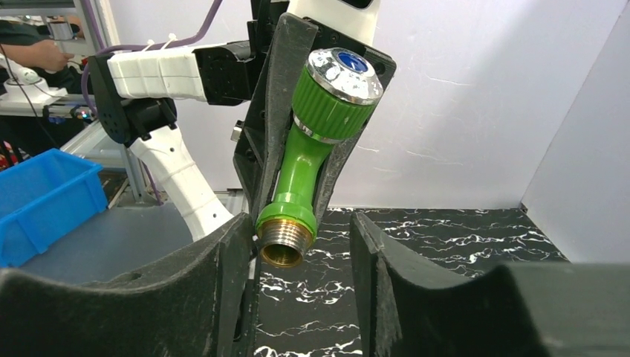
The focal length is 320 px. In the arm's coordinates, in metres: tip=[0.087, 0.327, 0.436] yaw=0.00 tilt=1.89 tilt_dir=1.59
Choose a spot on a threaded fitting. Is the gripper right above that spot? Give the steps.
Threaded fitting: pixel (285, 236)
Going straight down, the gripper lands at: (298, 219)
Error right in the image ≈ -0.005 m
Error up in the image ≈ -0.016 m
Image right, in the arm's axes = (cos(yaw), sin(yaw)) = (cos(0.00), sin(0.00)) = (1.000, 0.000)
Image up, in the arm's axes = (-sin(yaw), cos(yaw)) = (0.000, 1.000)
Move = error right × image right + error up × image up = -0.005 × (1.000, 0.000) + (-0.016) × (0.000, 1.000) = (-0.005, -0.016) m
Target = tip + move = (0.087, 0.327) + (-0.005, -0.016) = (0.082, 0.311) m
Length of the move = √((-0.005)² + (-0.016)²) = 0.017 m
Lined up (within 0.02 m)? 0.017 < 0.02, so yes
